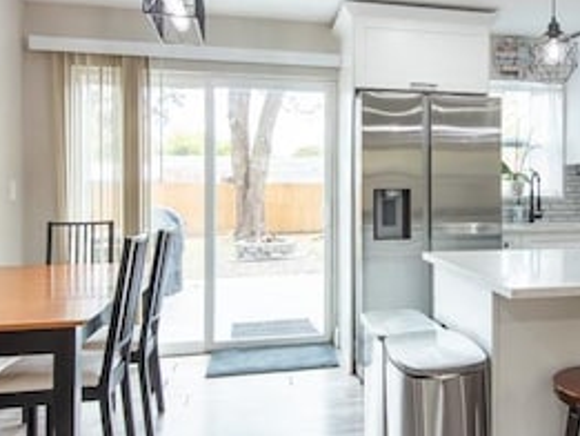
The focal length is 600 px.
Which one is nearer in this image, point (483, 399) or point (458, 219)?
point (483, 399)

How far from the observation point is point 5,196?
4.20 metres

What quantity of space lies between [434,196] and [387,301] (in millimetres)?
749

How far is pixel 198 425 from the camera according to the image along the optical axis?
333cm

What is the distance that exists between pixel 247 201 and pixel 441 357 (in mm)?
2887

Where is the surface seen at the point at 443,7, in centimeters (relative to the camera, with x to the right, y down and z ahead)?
(106, -143, 391)

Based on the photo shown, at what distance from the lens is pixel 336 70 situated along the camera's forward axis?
4.61m

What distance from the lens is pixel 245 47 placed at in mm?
4461

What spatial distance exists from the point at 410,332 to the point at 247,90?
111 inches

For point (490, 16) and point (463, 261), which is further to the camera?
point (490, 16)

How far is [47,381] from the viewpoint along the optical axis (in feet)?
8.52

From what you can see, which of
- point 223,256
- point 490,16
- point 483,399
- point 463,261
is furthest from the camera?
point 223,256

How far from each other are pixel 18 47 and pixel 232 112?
1.40m

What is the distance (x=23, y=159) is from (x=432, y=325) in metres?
3.20

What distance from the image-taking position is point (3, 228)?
164 inches

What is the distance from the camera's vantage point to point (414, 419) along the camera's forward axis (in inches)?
73.8

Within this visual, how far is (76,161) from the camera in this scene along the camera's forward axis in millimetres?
4412

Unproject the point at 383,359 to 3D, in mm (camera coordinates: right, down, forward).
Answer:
(372, 532, 2294)

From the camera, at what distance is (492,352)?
6.36ft

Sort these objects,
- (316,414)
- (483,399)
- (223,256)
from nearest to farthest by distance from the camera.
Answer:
(483,399)
(316,414)
(223,256)

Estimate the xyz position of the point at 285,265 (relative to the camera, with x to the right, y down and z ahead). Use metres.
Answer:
(0.01, 0.36, 4.75)

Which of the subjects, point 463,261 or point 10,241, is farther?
point 10,241

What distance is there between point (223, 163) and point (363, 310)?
158 centimetres
